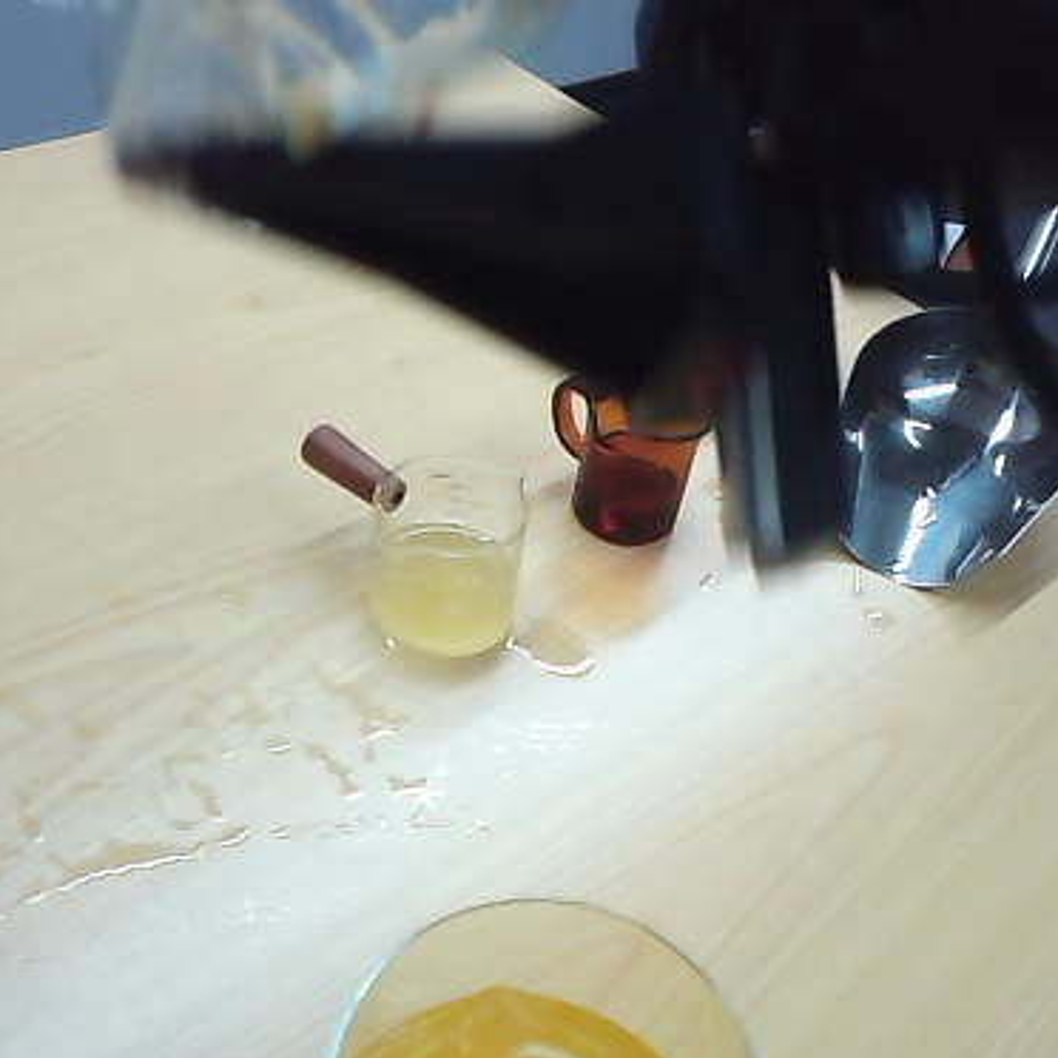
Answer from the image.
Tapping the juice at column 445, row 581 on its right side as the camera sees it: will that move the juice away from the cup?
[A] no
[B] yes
[B]
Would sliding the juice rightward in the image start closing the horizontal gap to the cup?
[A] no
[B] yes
[B]
